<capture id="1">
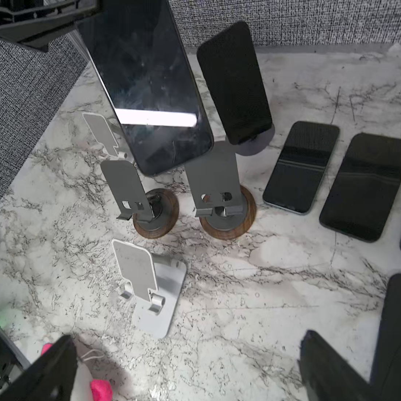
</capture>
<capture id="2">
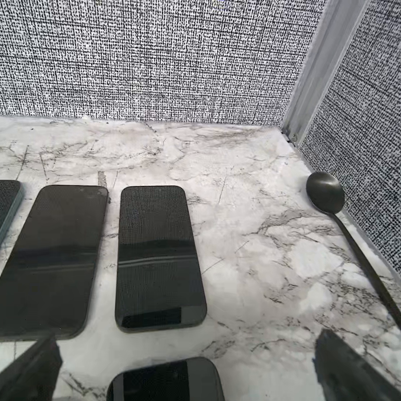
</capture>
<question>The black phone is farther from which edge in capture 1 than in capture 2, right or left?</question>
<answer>left</answer>
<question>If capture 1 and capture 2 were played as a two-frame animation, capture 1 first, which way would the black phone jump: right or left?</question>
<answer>left</answer>
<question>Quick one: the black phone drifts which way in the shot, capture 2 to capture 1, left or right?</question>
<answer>right</answer>
